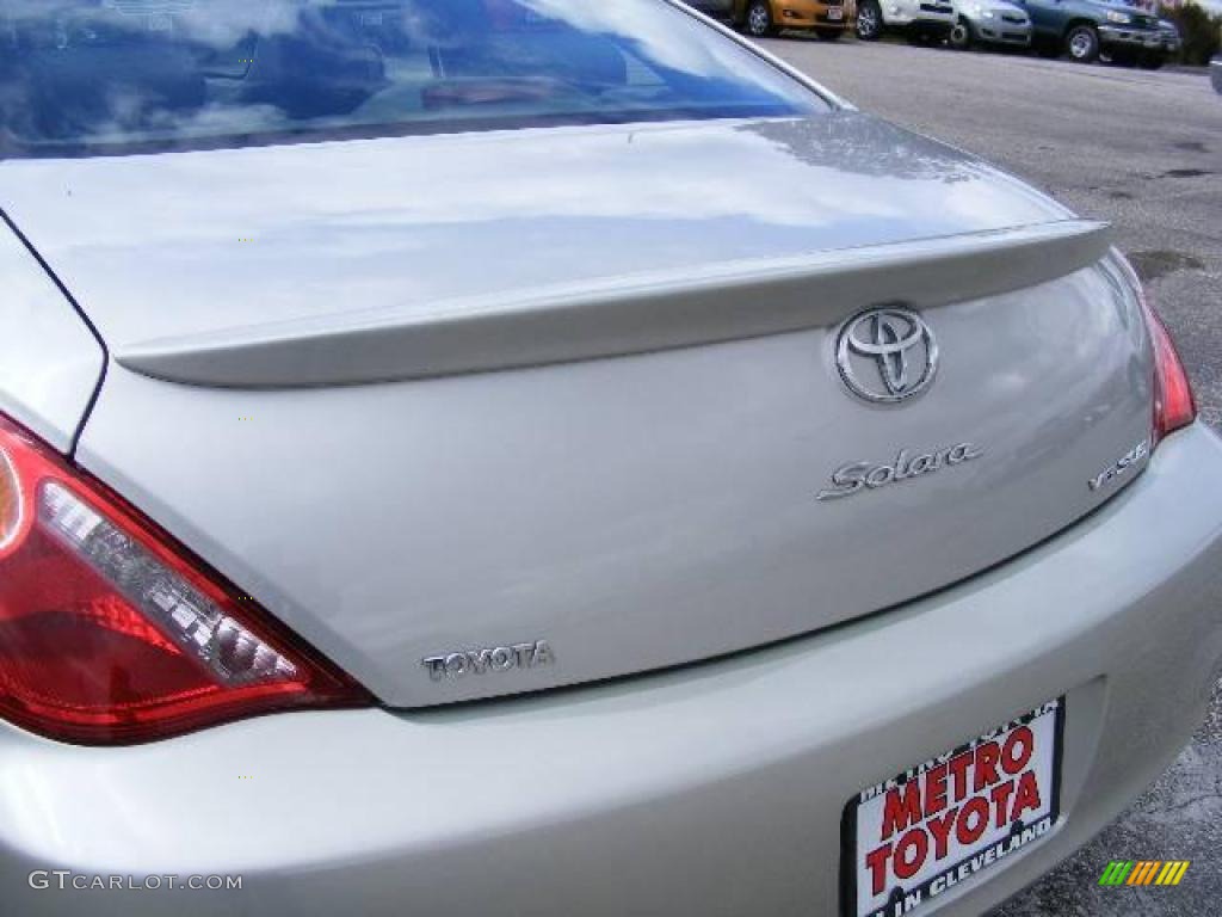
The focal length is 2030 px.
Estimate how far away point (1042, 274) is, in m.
2.563
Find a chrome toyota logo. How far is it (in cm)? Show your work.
Position in the image: (886, 355)
Edges: (835, 350), (936, 359)
Span in pixels = √((936 − 835)² + (359 − 350)²) = 101 px
True span ≈ 11.5 cm
Distance from the camera = focal length × true span / span in pixels = 2030 × 11.5 / 101 = 231.1 cm
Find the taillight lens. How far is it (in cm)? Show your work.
Position in the image: (1167, 379)
Edges: (1147, 295), (1177, 429)
Span in pixels = √((1177 − 1147)² + (429 − 295)²) = 137 px
True span ≈ 19.8 cm
Distance from the camera = focal length × true span / span in pixels = 2030 × 19.8 / 137 = 293.4 cm
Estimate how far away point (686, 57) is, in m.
3.433
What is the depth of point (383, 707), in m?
2.111
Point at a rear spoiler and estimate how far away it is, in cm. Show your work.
Position in the image: (619, 308)
Edges: (129, 367), (1104, 250)
Span in pixels = √((1104 − 129)² + (367 − 250)²) = 982 px
True span ≈ 105.8 cm
Distance from the camera = focal length × true span / span in pixels = 2030 × 105.8 / 982 = 218.7 cm
